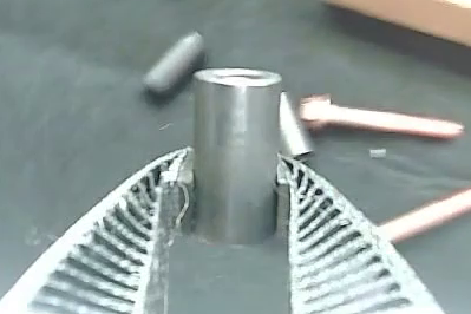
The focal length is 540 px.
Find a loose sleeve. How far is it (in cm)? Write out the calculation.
Location: (174, 64)
Endpoints: (148, 92), (202, 38)
Size in pixels = sqrt((202 - 148)^2 + (92 - 38)^2) = 76 px
Actual size ≈ 4.5 cm
Depth = focal length * actual size / size in pixels = 540 * 4.5 / 76 = 32.0 cm
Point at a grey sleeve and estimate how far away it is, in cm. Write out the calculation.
Location: (236, 126)
Endpoints: (194, 155), (277, 156)
Size in pixels = sqrt((277 - 194)^2 + (156 - 155)^2) = 83 px
Actual size ≈ 1.9 cm
Depth = focal length * actual size / size in pixels = 540 * 1.9 / 83 = 12.4 cm
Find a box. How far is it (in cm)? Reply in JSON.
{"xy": [457, 17], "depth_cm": 27.8}
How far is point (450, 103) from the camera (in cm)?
28.6
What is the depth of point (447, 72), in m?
0.29
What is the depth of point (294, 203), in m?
0.11
